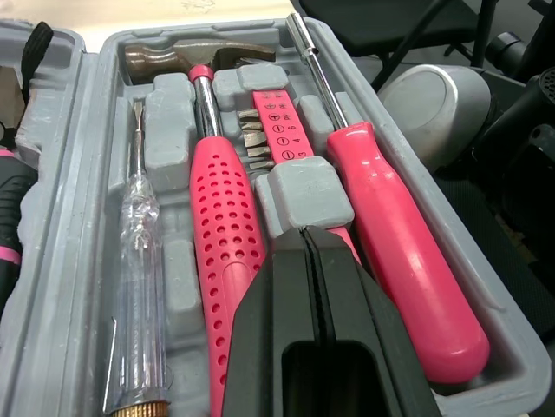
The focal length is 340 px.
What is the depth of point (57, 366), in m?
0.08
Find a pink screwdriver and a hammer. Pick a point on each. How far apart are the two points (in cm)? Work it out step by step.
Pink screwdriver: pixel (389, 234), depth: about 10.2 cm
Hammer: pixel (186, 60), depth: about 16.8 cm
Offset across the image: about 11.4 cm
Depth offset = 16.8 - 10.2 = 6.6 cm
Straight-line distance = sqrt(offset across the image^2 + depth offset^2) = sqrt(11.4^2 + 6.6^2) = 13.2 cm
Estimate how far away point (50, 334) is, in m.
0.08
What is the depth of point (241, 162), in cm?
13.4
